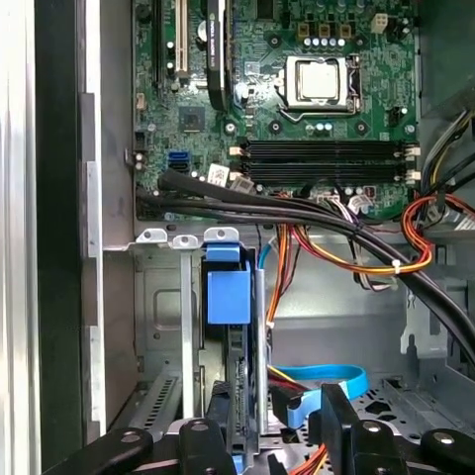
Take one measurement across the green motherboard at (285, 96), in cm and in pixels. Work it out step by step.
True span ≈ 24.5 cm
Edge pixels: (134, 96), (416, 96)
Span in the image = 416 - 134 = 282 px
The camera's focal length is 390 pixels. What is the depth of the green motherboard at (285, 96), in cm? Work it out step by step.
Depth = focal length · true span / span in the image = 390 · 24.5 / 282 = 33.9 cm
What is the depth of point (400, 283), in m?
0.32
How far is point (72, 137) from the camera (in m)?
0.17
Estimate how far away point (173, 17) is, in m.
0.33
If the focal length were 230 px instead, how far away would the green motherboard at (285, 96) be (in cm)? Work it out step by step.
Depth = focal length · true span / span in the image = 230 · 24.5 / 282 = 20.0 cm
